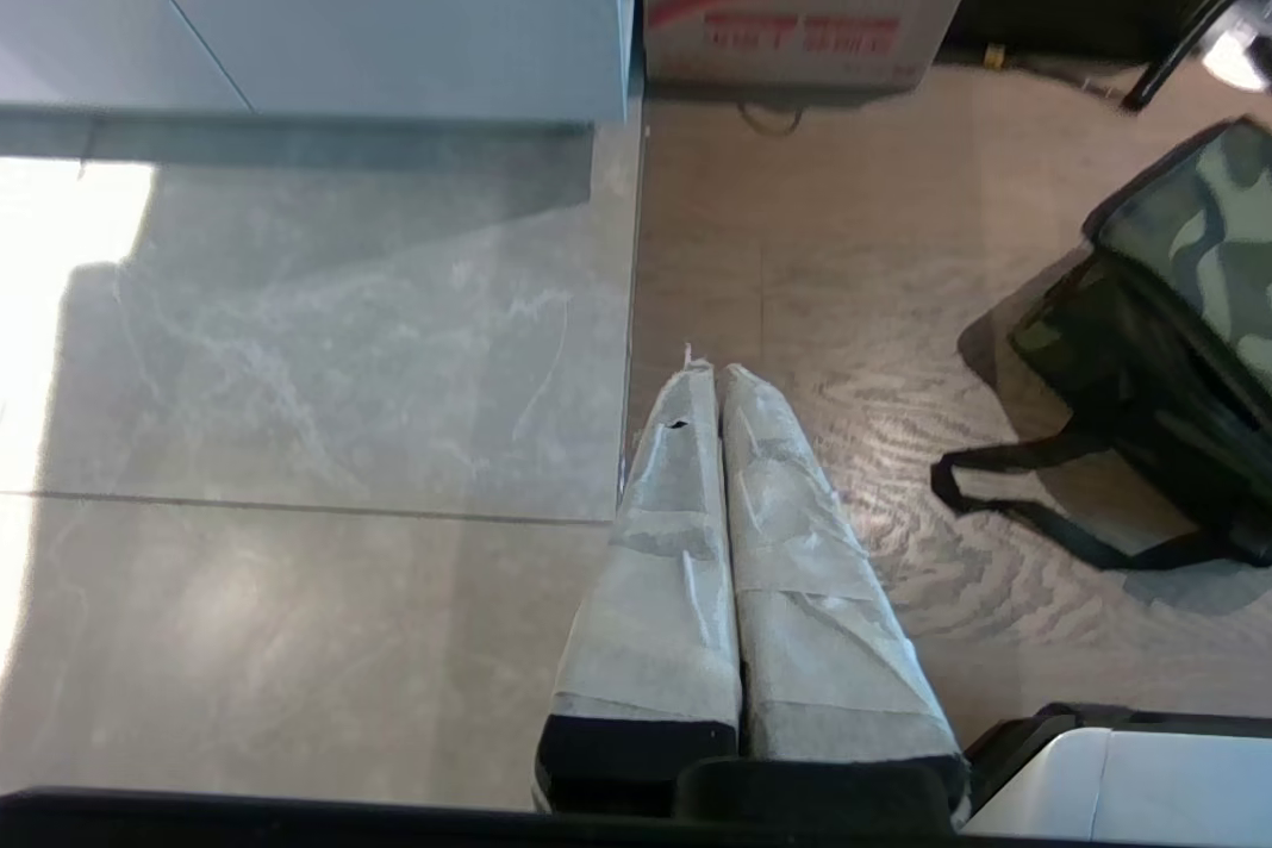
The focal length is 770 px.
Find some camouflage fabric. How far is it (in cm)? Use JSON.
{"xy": [1227, 224], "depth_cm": 59.1}
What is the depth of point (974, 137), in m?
0.826
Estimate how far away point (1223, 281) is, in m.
0.576
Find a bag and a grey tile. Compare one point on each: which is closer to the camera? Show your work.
Bag: pixel (1210, 343), depth ~ 56.9 cm
Grey tile: pixel (342, 345), depth ~ 74.6 cm
Depths: 56.9 < 74.6
Answer: bag
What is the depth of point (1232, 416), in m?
0.570
